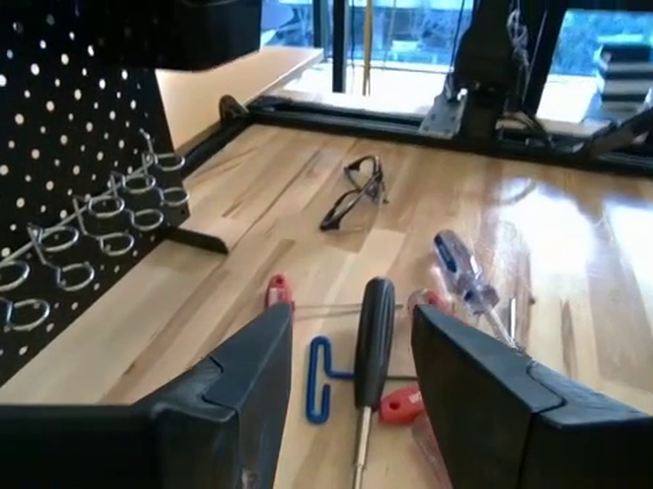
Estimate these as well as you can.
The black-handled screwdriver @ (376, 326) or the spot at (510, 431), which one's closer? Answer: spot at (510, 431)
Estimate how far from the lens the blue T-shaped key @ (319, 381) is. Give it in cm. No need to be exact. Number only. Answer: 34
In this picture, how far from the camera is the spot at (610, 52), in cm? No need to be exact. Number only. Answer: 269
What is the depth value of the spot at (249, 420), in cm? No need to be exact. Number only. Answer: 6
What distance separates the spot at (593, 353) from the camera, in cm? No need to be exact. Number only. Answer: 37
